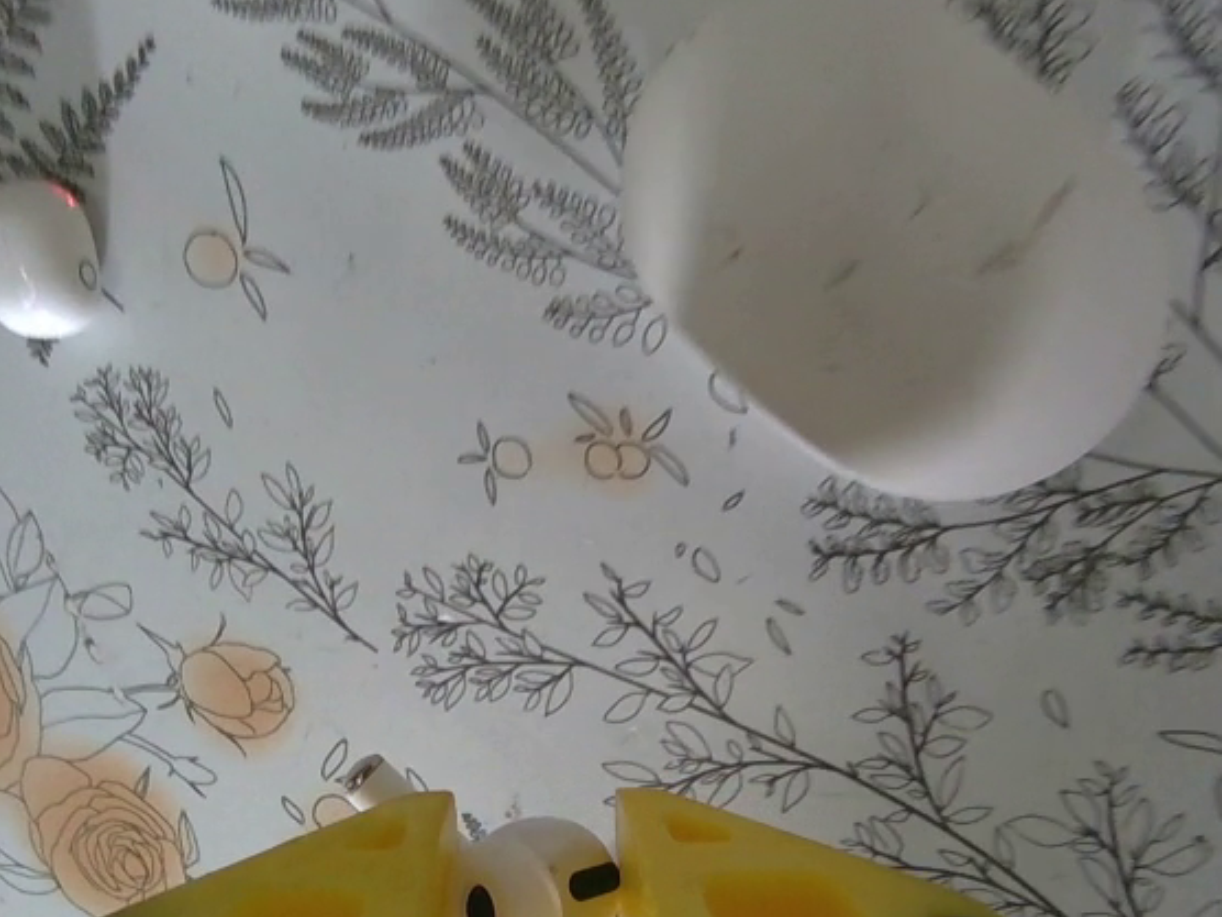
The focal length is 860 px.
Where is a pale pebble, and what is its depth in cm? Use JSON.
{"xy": [904, 221], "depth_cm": 8.3}
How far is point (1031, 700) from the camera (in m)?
0.12
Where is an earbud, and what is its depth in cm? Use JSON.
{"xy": [528, 902], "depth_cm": 8.4}
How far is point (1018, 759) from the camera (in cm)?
11.6
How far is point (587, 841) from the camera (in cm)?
9.0
